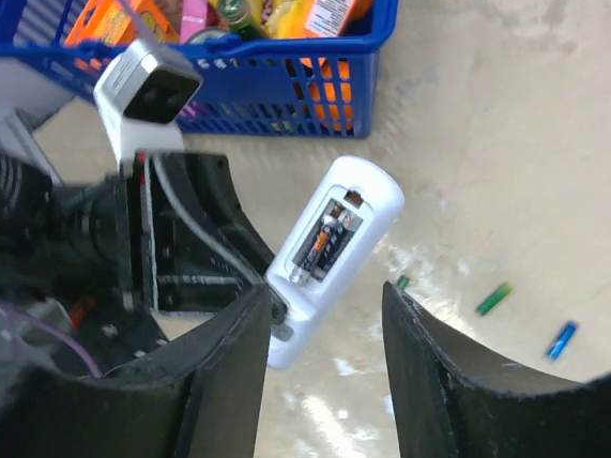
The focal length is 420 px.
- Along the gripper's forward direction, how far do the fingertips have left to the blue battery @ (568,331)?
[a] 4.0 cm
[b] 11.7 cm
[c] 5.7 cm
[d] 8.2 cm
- [b] 11.7 cm
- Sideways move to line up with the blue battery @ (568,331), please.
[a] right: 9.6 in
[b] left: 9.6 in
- [a] right: 9.6 in
